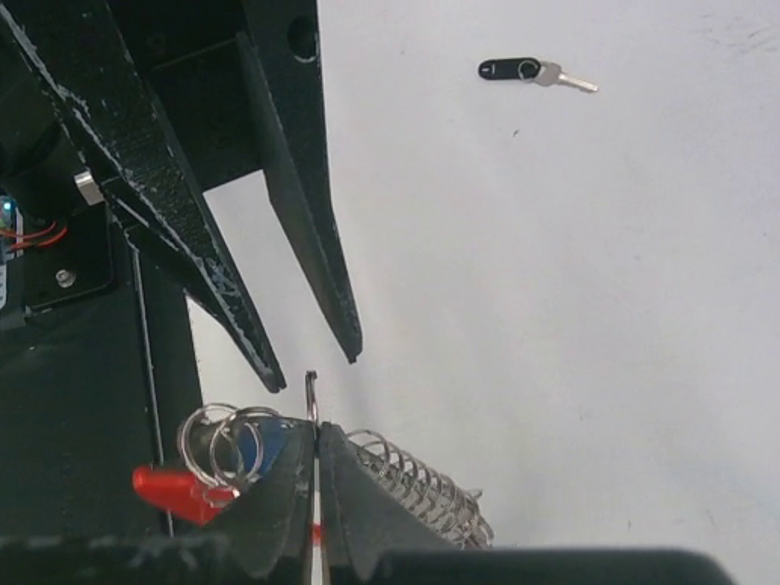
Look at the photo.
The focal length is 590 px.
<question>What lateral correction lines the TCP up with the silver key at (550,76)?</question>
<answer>right: 18.2 cm</answer>
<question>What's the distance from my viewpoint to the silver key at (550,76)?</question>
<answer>46.4 cm</answer>
